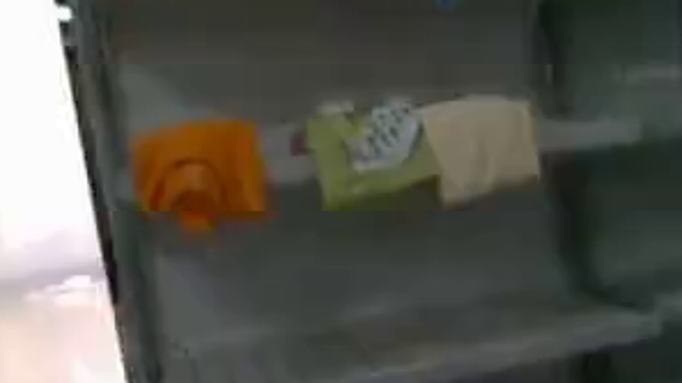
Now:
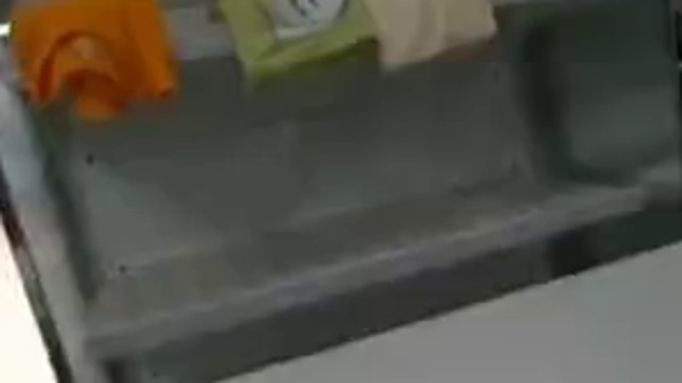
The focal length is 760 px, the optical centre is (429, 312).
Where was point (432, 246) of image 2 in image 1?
[472, 358]
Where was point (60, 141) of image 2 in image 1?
[147, 235]
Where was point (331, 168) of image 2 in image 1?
[380, 273]
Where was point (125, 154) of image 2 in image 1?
[199, 250]
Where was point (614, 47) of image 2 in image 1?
[641, 190]
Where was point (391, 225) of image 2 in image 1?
[432, 332]
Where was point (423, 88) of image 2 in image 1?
[467, 207]
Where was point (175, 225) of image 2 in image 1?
[236, 315]
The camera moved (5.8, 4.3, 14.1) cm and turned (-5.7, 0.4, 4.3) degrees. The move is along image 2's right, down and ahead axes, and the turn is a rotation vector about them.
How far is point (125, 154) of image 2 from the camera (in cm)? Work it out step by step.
In image 1: (199, 250)
Lens distortion: small
Without the rotation = (199, 250) rotated by (5.7, -0.4, -4.3) degrees = (183, 191)
Disparity in x = 183 - 125 = 58 px
Pixels from centre = 183 - 429 = -246 px
Depth = (focal length * move right - pixels from centre * move ahead) / disparity = (760 * 5.8 - (-246) * 14.1) / 58 = (4408 - (-3468.6)) / 58 = 7876.6 / 58 = 135.8 cm
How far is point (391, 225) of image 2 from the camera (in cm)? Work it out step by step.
In image 1: (432, 332)
Lens distortion: small
Without the rotation = (432, 332) rotated by (5.7, -0.4, -4.3) degrees = (425, 256)
Disparity in x = 425 - 391 = 34 px
Pixels from centre = 425 - 429 = -4 px
Depth = (focal length * move right - pixels from centre * move ahead) / disparity = (760 * 5.8 - (-4) * 14.1) / 34 = (4408 - (-56.4)) / 34 = 4464.4 / 34 = 131.3 cm
